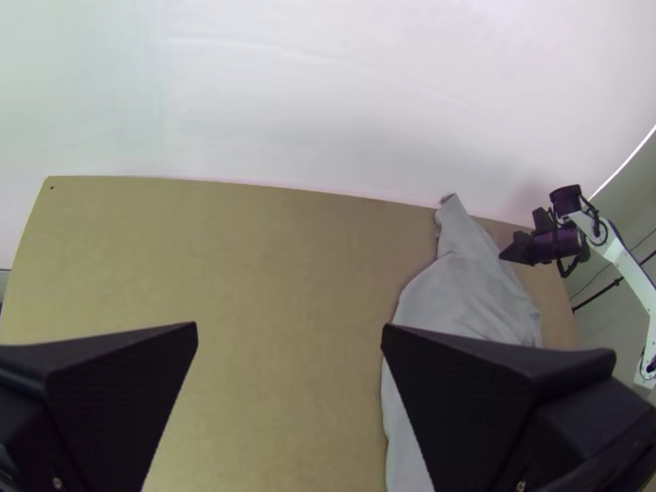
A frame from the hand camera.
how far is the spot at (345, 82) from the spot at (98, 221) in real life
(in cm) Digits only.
39.8
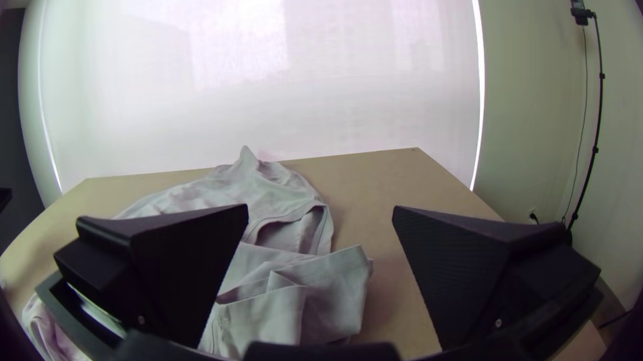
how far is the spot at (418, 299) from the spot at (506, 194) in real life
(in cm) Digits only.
62.9
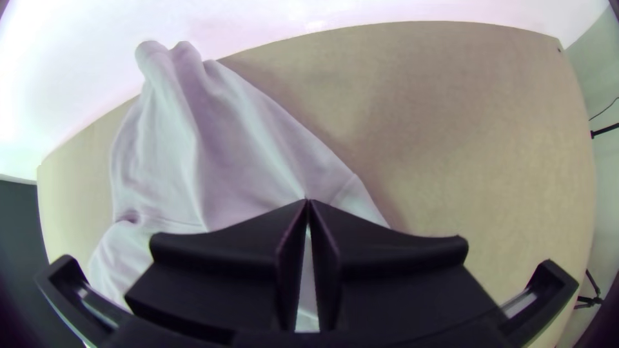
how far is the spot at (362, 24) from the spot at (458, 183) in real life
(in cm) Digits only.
12.7
